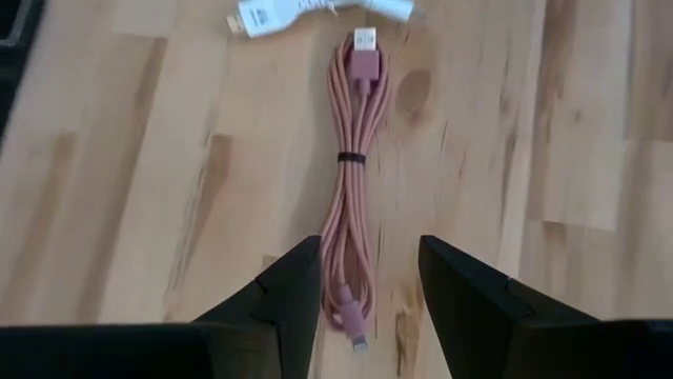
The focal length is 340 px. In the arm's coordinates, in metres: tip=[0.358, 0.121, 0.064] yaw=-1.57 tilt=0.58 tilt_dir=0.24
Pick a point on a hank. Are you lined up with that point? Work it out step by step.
Hank: at (352, 180)
Where the gripper would land: (384, 252)
Offset right in the image ~ -0.016 m
Offset up in the image ~ 0.036 m
Image right, in the arm's axes = (cos(yaw), sin(yaw)) = (cos(-1.57), sin(-1.57)) = (0.001, -1.000)
Image up, in the arm's axes = (-sin(yaw), cos(yaw)) = (1.000, 0.001)
Move = offset right * image right + offset up * image up = -0.016 * (0.001, -1.000) + 0.036 * (1.000, 0.001) = (0.036, 0.016) m
Target = tip + move = (0.358, 0.121) + (0.036, 0.016) = (0.394, 0.137) m
Distance to move = sqrt(0.036**2 + 0.016**2) = 0.039 m
Lined up (within 0.02 m)? 0.039 >= 0.02, so no
